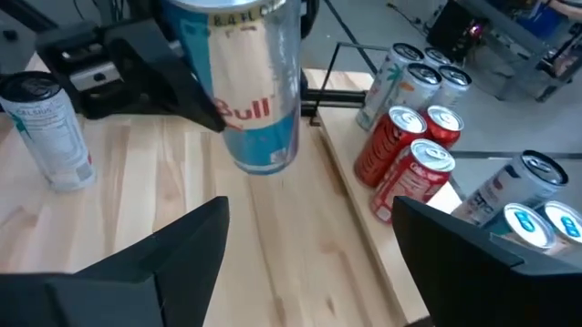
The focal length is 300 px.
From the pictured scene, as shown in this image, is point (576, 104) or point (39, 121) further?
point (576, 104)

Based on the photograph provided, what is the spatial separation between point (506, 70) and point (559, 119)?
66.3 centimetres

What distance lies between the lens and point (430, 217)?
8.5 cm

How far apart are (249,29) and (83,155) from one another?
0.376m

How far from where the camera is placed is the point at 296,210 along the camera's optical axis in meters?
0.467

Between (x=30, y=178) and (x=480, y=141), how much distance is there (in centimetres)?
259.4

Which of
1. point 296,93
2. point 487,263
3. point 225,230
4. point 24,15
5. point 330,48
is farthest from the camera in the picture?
point 330,48

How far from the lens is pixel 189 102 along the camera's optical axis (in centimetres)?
16.6

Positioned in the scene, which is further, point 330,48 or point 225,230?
point 330,48

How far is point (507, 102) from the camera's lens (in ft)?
9.232

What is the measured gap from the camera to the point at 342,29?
121.17 inches

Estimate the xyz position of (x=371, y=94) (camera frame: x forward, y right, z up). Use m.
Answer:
(0.530, 0.144, 0.124)

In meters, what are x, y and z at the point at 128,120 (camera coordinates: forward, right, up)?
(0.511, -0.283, 0.075)

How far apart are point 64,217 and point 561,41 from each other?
141.83 inches

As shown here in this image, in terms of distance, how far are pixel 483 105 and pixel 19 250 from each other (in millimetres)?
3164

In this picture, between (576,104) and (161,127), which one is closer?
(161,127)

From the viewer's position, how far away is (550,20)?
257.8 cm

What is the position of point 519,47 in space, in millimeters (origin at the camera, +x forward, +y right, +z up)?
(2938, 2281, 1156)

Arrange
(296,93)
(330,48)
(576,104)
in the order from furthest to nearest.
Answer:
1. (576,104)
2. (330,48)
3. (296,93)

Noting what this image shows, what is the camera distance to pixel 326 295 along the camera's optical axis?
38.9 centimetres

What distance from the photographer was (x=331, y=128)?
1.811 feet

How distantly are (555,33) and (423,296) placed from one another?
352.7 centimetres

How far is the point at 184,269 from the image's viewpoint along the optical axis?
7.0cm
